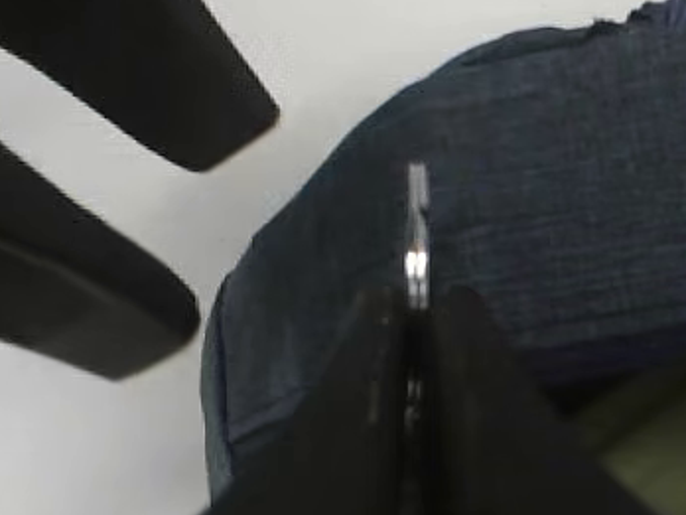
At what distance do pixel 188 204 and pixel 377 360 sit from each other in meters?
0.300

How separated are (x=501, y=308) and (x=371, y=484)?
0.062 m

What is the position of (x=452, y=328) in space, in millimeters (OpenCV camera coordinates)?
(12, 8, 104)

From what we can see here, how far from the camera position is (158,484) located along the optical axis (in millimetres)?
324

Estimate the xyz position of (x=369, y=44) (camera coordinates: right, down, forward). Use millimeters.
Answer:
(12, -101, 452)

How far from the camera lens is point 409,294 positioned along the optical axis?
11.6cm

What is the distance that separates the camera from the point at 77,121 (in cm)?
41.5

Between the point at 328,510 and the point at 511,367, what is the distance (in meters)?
0.028

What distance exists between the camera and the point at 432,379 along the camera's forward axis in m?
0.100

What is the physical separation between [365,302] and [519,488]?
3.9cm

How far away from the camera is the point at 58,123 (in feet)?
1.357

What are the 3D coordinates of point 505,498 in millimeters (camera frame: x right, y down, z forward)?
(13, 19, 77)

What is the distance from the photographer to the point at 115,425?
335mm

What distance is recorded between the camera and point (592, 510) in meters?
0.074

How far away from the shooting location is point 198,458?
0.330 metres

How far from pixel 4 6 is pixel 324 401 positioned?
0.130m

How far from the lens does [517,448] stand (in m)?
0.083

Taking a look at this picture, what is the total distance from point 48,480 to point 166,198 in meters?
0.116
